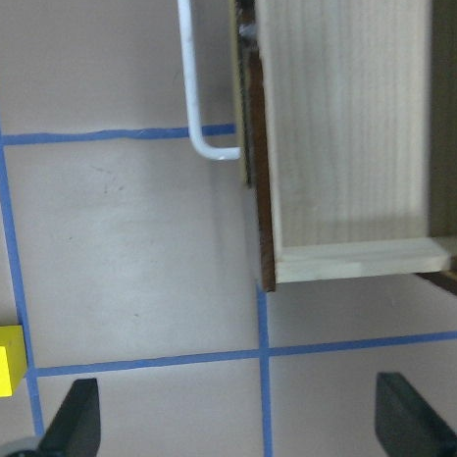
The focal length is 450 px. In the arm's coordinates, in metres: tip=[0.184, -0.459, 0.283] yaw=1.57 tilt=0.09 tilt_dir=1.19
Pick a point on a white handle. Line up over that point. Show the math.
White handle: pixel (203, 148)
Going straight down, the gripper lands at: (188, 237)
Error right in the image ≈ 0.003 m
Error up in the image ≈ 0.085 m
Image right, in the arm's axes = (cos(yaw), sin(yaw)) = (cos(1.57), sin(1.57)) = (0.001, 1.000)
Image up, in the arm's axes = (-sin(yaw), cos(yaw)) = (-1.000, 0.001)
Move = error right × image right + error up × image up = 0.003 × (0.001, 1.000) + 0.085 × (-1.000, 0.001) = (-0.085, 0.003) m
New position = tip + move = (0.184, -0.459) + (-0.085, 0.003) = (0.099, -0.456) m
Distance to move = √((-0.085)² + 0.003²) = 0.085 m
Lined up before the move (within 0.02 m)? 0.085 ≥ 0.02, so no
